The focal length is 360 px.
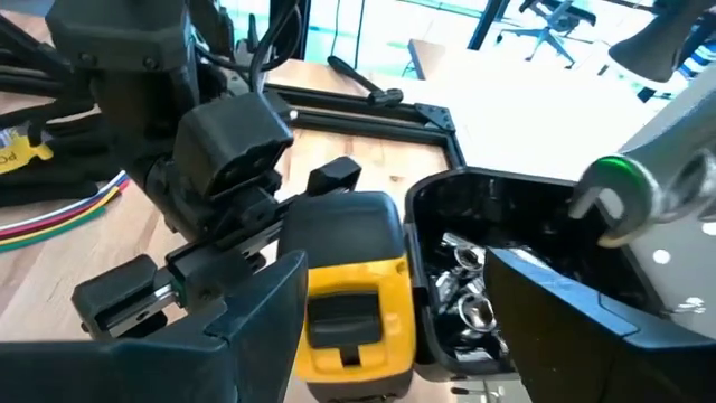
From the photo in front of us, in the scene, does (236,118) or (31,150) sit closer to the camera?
(236,118)

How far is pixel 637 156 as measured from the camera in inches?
4.30

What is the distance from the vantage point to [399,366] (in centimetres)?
13.8

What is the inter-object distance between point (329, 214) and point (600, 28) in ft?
11.047

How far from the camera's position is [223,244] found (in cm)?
19.9

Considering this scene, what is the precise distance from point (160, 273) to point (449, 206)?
0.153 m

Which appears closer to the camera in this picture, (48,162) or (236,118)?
(236,118)

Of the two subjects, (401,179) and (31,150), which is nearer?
(31,150)

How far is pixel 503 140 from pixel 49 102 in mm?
734

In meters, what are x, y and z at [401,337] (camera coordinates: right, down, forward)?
(0.013, 0.049, 0.131)

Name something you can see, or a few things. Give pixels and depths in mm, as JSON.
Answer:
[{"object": "small black bin", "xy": [517, 205], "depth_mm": 204}]

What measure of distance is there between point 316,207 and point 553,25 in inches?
131.06

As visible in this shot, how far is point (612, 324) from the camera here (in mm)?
62

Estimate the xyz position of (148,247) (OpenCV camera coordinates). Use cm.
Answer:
(-21.5, 4.4, 35.7)

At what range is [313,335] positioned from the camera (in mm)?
126

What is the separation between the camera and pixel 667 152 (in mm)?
101

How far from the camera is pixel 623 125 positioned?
91.2 cm

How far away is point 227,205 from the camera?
0.661 ft
